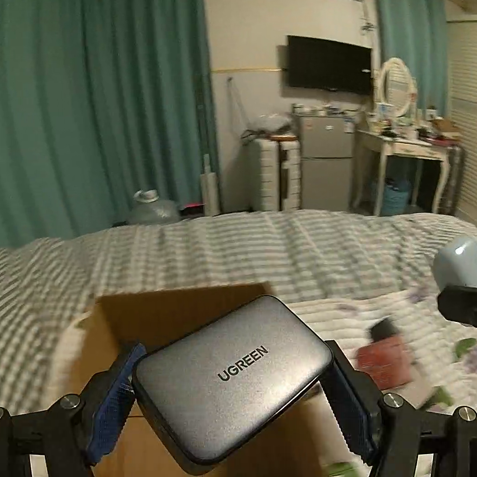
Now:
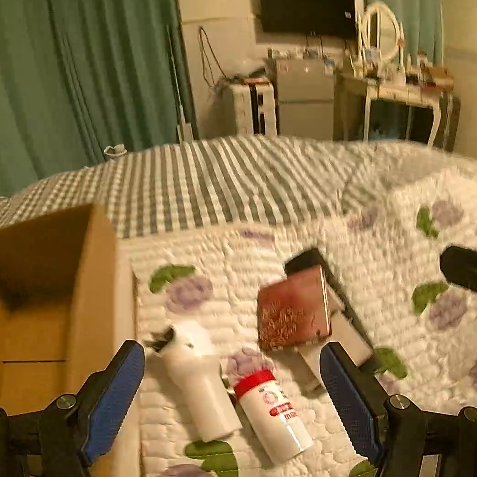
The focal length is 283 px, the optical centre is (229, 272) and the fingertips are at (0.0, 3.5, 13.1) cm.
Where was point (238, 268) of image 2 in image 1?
[337, 335]
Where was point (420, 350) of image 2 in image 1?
[460, 386]
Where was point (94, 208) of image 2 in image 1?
[263, 289]
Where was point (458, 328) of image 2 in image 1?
out of view
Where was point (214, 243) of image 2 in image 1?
[317, 315]
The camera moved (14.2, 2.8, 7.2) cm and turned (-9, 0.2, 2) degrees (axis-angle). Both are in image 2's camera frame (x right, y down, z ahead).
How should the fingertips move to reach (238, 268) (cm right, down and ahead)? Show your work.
Match in image 1: (337, 335)
Lens distortion: too large to triangulate
Estimated depth ≈ 29.7 cm
Right of the camera = (x − centre x) × depth ÷ focal length = (238 − 229) × 29.7 ÷ 283 = 0.9 cm
Down from the camera = (y − centre y) × depth ÷ focal length = (268 − 272) × 29.7 ÷ 283 = -0.4 cm
From the fingertips = (right, down, depth) − fingertips = (0.9, -0.4, 29.7) − (0.0, 3.5, 13.1) = (0.9, -3.9, 16.6) cm
Would the fingertips close on that exact spot? no
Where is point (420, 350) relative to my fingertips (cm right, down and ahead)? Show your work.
Match in image 1: (460, 386)
Lens distortion: too large to triangulate
Estimated depth ≈ 22.2 cm
Right of the camera ≈ 18.7 cm
Down from the camera ≈ 7.6 cm
From the fingertips = (right, down, depth) − fingertips = (18.7, 7.6, 22.2) − (0.0, 3.5, 13.1) = (18.7, 4.1, 9.1) cm
Would the fingertips close on that exact spot? no
